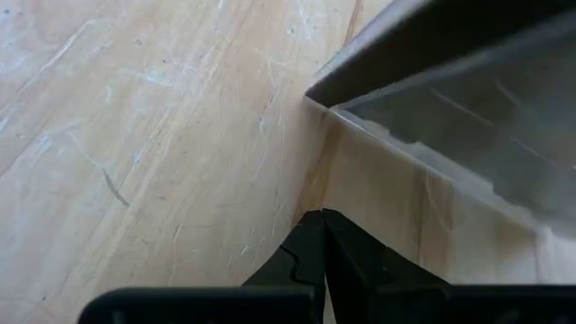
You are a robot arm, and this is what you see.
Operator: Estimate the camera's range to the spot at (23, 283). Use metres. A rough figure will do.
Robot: 0.07 m.
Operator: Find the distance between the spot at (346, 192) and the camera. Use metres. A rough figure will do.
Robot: Around 0.10 m.
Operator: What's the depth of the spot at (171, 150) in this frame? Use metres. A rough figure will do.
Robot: 0.08 m from the camera.
